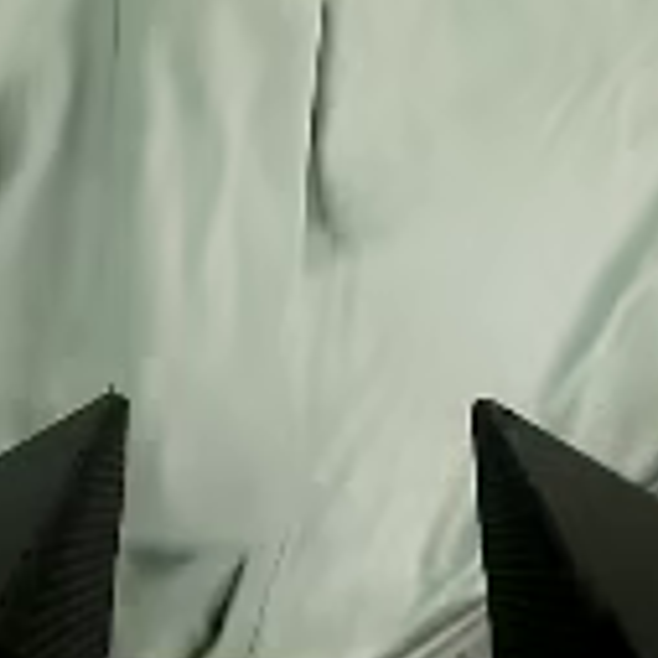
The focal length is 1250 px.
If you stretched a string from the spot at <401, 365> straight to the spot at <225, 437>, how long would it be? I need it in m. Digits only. 0.090
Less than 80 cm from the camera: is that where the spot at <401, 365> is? yes
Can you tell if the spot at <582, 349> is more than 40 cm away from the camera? yes
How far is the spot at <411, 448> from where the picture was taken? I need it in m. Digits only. 0.531
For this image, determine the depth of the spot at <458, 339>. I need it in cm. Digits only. 52.0
